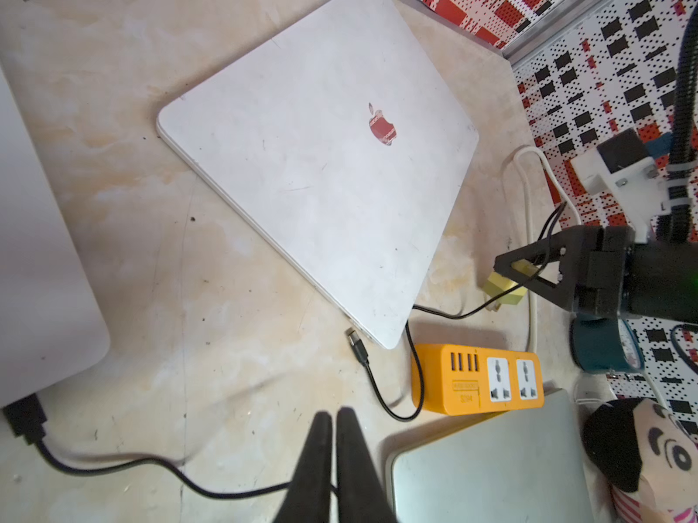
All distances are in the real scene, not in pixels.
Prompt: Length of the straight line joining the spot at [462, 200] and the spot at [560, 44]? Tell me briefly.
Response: Estimated: 438mm.

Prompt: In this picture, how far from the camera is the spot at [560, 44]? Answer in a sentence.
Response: The depth is 552mm.

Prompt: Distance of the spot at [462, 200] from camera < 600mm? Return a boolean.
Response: True

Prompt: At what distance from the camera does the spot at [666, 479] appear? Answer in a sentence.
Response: The camera is 337mm from the spot at [666, 479].

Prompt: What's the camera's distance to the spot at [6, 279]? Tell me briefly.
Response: 110mm.

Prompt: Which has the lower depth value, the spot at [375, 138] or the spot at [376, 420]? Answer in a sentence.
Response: The spot at [376, 420] is closer to the camera.

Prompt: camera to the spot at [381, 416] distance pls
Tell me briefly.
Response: Roughly 223mm.

